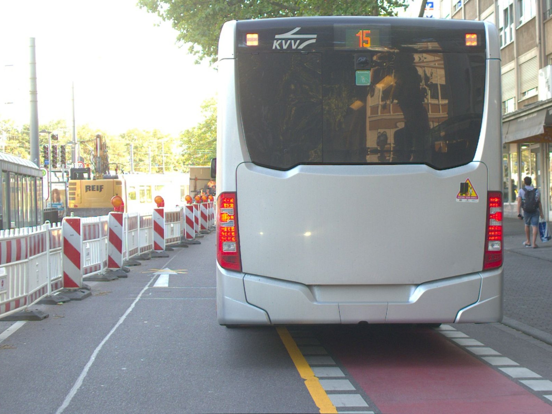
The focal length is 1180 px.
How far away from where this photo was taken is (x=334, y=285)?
983 centimetres

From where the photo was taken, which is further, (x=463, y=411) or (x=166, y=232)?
(x=166, y=232)

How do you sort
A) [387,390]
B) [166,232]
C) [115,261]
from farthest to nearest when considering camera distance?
[166,232] > [115,261] > [387,390]

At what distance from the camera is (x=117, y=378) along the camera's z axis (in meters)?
9.74

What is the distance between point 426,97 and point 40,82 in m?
43.2

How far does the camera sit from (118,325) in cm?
1378

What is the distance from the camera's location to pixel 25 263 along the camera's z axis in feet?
45.2

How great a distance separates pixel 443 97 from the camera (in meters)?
9.87

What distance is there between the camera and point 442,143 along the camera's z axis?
9.85 metres

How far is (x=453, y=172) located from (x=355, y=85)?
3.63ft

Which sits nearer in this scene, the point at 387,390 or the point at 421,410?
the point at 421,410

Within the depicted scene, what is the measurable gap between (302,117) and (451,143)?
1.26 meters

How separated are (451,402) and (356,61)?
9.59 ft

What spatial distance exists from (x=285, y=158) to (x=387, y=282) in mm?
1345

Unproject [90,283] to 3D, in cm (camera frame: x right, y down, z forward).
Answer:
(-267, 109, 1703)

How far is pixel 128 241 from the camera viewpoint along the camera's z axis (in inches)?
858

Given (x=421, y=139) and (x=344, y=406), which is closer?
(x=344, y=406)

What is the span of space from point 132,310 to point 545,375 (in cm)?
697

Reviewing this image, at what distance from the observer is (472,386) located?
9469 millimetres

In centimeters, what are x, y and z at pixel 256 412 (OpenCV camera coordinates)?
(-14, 142, 821)

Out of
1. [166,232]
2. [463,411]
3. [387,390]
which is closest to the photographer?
[463,411]

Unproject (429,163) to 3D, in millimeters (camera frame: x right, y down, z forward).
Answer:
(1293, -361, 9934)

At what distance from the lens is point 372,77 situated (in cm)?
986
